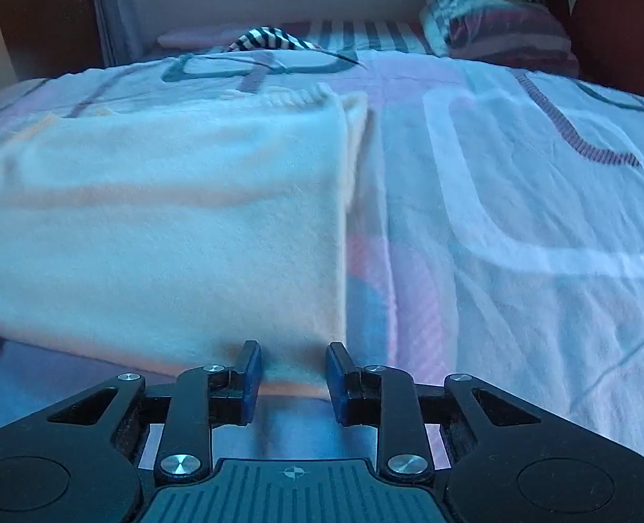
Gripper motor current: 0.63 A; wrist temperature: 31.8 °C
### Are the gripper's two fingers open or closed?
Open

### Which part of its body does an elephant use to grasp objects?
An elephant uses its trunk to grasp objects.

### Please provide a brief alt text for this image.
Robot gripper facing a bed with a pale blanket

### How far is pixel [277, 180] from where the picture was taken (cm)?
~23.3 cm

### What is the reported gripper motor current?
0.63 A

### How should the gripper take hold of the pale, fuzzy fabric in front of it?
It should pinch the near edge gently between both fingers and lift slowly.

### What is the distance between the camera and pixel [431, 311] (cm)?
~17.5 cm

### How far is the black-and-white striped cloth at [266, 39] from where the picture was taken (cm)?
~84.4 cm

